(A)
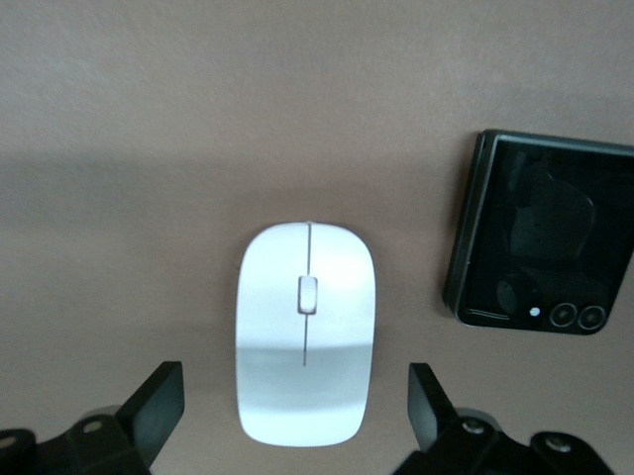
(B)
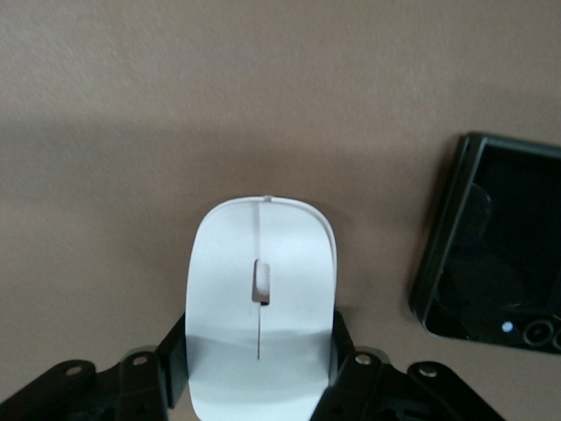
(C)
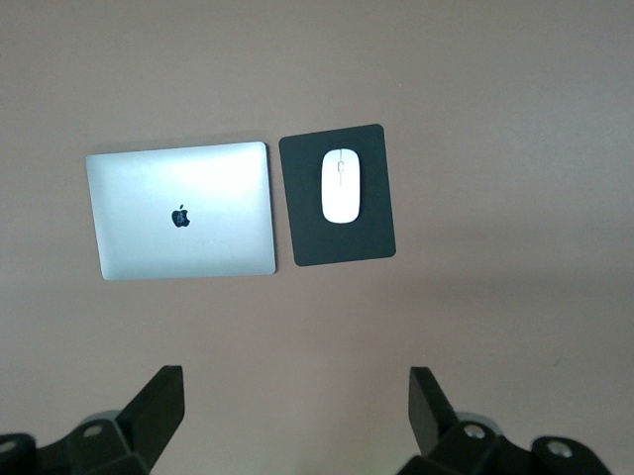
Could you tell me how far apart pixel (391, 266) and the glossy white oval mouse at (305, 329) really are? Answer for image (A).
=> 4.9 centimetres
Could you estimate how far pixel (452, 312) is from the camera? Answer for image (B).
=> 13.9 centimetres
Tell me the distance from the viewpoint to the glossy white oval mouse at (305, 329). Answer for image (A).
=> 15.1 centimetres
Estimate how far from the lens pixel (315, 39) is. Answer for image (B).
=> 12.2 centimetres
